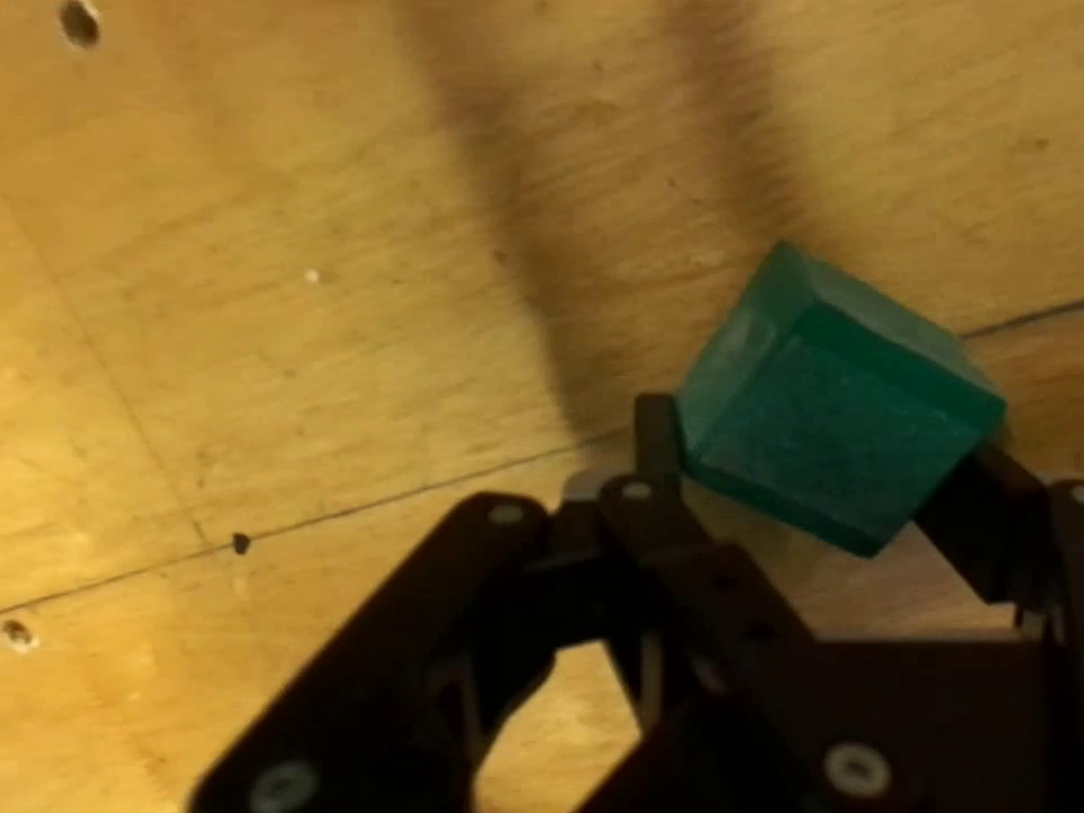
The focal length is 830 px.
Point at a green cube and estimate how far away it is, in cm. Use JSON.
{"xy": [840, 404], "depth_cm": 13.8}
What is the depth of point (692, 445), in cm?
14.6
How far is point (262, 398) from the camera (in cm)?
20.0
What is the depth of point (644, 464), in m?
0.14
